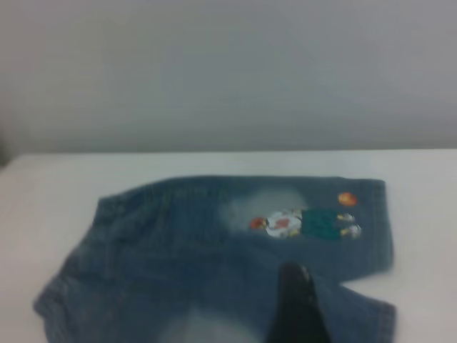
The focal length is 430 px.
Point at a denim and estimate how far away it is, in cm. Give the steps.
Position in the image: (170, 254)
Edges: (66, 259), (392, 259)
Size in the image = 392 - 66 = 326 px
Real size ≈ 50.9 cm
Distance from the camera = focal length * real size / size in the image = 430 * 50.9 / 326 = 67.1 cm
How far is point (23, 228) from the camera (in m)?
0.841
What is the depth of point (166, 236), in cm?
70.8
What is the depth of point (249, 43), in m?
0.813
